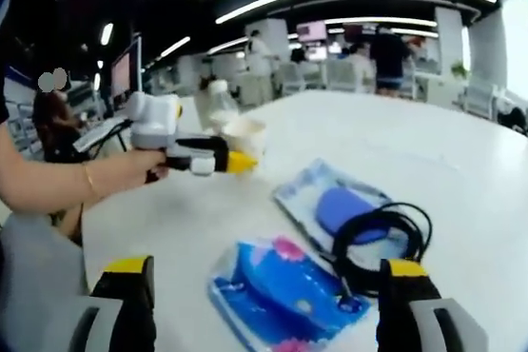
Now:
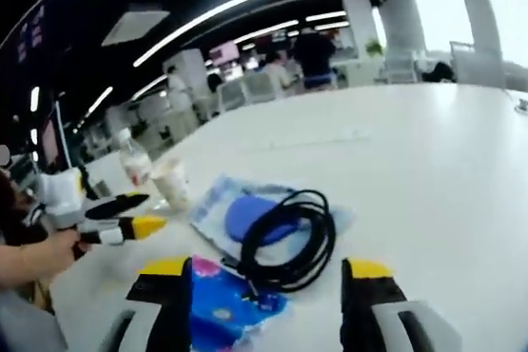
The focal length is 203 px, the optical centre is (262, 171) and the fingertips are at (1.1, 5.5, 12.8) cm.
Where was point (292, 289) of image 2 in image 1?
[374, 296]
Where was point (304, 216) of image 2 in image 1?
[397, 227]
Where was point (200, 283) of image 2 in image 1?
[284, 267]
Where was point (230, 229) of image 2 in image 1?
[321, 218]
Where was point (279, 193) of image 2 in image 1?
[372, 195]
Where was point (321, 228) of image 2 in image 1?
[415, 245]
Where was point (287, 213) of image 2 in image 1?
[383, 220]
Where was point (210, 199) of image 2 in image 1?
[303, 179]
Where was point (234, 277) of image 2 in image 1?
[320, 269]
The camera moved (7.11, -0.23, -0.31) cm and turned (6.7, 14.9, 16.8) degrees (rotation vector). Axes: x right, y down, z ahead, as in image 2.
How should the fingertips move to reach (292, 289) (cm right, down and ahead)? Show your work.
Match in image 1: (374, 296)
Lens distortion: too large to triangulate
Estimated depth: about 15.9 cm
Right of the camera: about 2.7 cm
Down from the camera: about 10.6 cm
From the fingertips = (right, down, depth) - fingertips = (2.7, 10.6, 15.9) - (1.1, 5.5, 12.8) = (1.6, 5.1, 3.1) cm
Is that point where the fingertips would close? no
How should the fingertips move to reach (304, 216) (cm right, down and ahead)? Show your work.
Match in image 1: (397, 227)
Lens distortion: too large to triangulate
Estimated depth: about 21.5 cm
Right of the camera: about 4.6 cm
Down from the camera: about 4.9 cm
From the fingertips = (right, down, depth) - fingertips = (4.6, 4.9, 21.5) - (1.1, 5.5, 12.8) = (3.5, -0.6, 8.7) cm
Is that point where the fingertips would close? no
